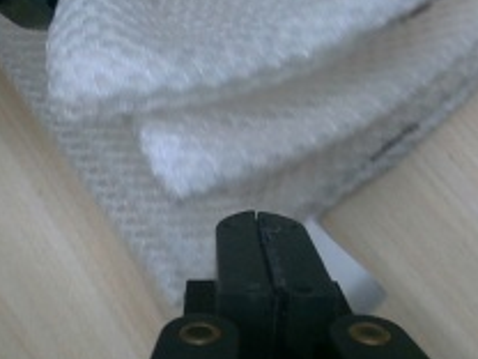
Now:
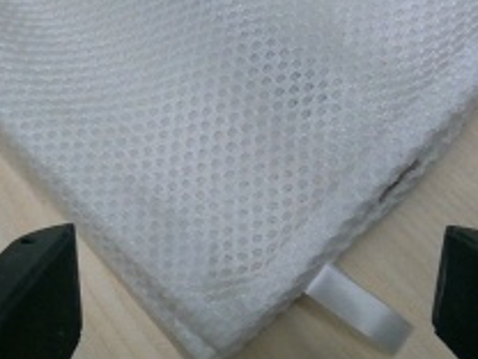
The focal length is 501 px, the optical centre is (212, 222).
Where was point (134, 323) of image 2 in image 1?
hidden
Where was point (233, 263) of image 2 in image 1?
hidden
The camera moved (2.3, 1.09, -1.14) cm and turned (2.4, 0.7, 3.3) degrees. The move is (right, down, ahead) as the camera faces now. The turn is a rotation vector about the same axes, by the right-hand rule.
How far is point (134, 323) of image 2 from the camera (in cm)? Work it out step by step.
In image 1: hidden, so can't triangulate
Estimated depth ≈ 15.1 cm
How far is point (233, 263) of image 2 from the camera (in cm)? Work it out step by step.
In image 1: hidden, so can't triangulate
Estimated depth ≈ 14.9 cm
